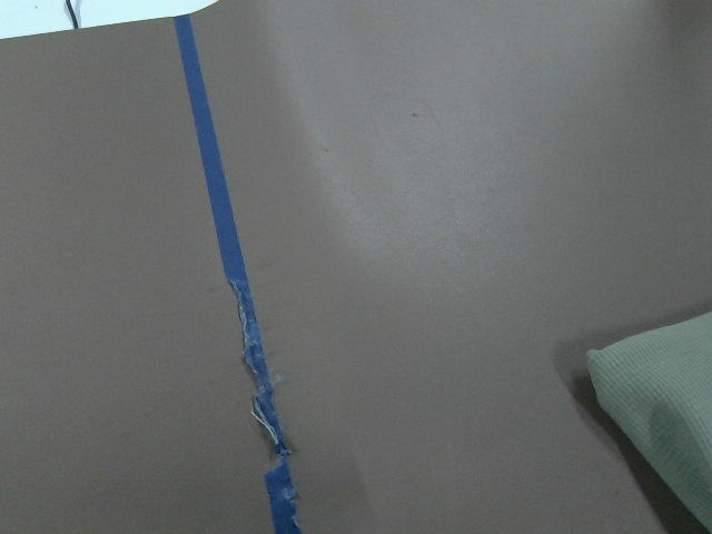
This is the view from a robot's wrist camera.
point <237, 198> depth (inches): 10.8
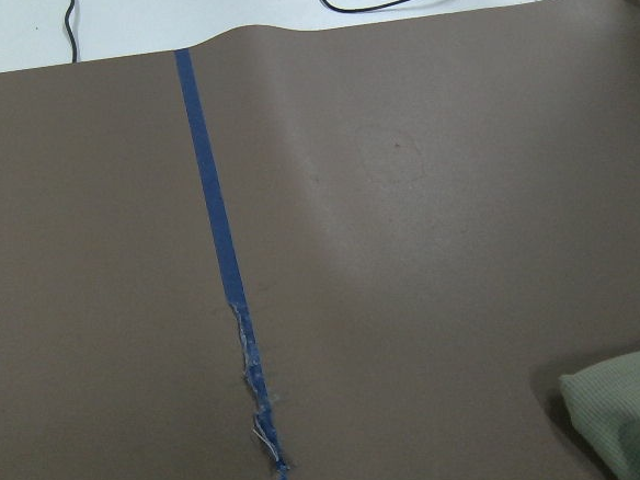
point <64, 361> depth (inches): 9.7
